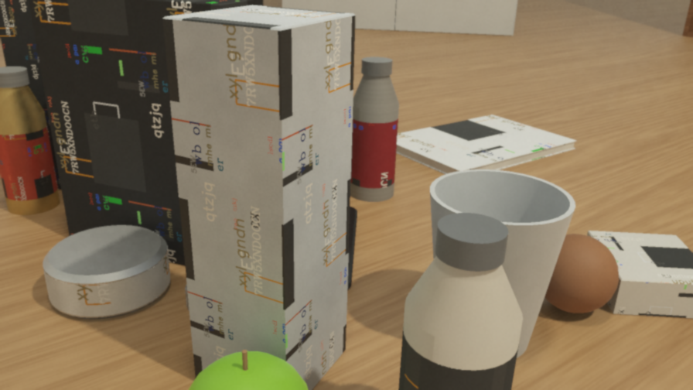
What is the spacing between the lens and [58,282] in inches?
16.01

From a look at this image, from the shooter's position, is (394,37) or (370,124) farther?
(394,37)

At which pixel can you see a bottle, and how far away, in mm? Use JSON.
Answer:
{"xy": [374, 132], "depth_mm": 588}

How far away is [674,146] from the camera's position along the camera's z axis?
0.81m

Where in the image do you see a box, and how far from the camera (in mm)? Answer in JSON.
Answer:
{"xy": [264, 179], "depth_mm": 283}

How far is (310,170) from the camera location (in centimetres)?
30.1

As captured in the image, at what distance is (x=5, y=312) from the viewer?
1.387ft

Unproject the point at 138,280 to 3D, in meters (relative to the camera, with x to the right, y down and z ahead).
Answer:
(-0.144, 0.059, 0.417)

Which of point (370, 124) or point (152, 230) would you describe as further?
point (370, 124)

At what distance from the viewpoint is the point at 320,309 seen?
0.34m

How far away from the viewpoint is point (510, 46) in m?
1.57

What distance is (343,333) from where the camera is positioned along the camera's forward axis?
1.260 feet

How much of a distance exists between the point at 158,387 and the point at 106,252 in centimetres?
12.2

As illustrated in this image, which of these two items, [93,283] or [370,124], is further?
[370,124]

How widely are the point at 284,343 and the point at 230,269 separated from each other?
48mm

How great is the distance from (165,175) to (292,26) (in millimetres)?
237

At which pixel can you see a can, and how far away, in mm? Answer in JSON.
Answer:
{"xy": [107, 271], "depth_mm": 409}

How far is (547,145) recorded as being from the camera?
76.9 centimetres

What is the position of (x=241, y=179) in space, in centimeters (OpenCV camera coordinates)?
(-5.0, -0.8, 29.0)

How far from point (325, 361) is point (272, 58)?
0.19m
